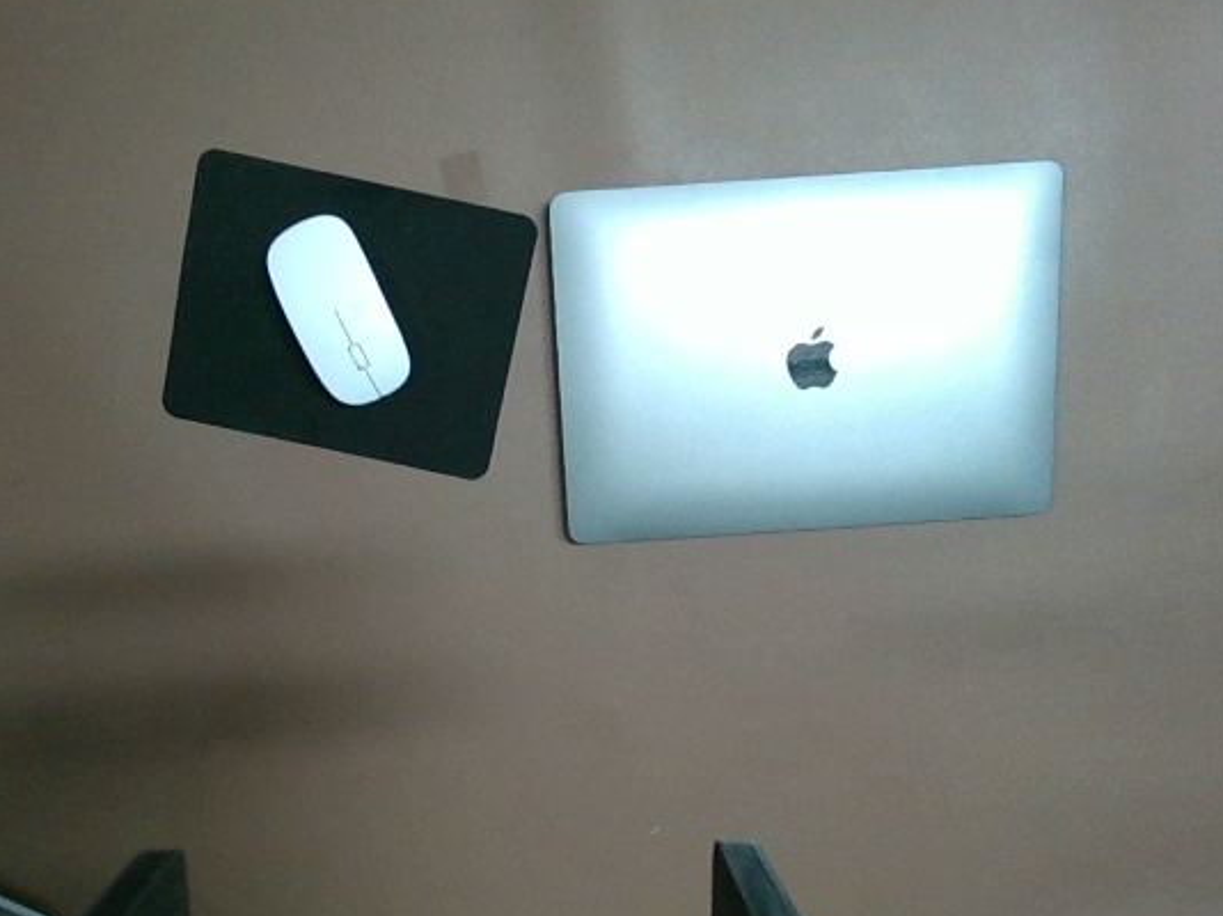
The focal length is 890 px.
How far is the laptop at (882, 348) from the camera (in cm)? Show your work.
Physical size ≈ 30.4 cm
Edges: (559, 369), (1057, 337)
Size in pixels = √((1057 − 559)² + (369 − 337)²) = 499 px
Depth = focal length × physical size / size in pixels = 890 × 30.4 / 499 = 54.2 cm
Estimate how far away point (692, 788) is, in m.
0.592
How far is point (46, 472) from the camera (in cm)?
55.7
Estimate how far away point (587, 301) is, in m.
0.532
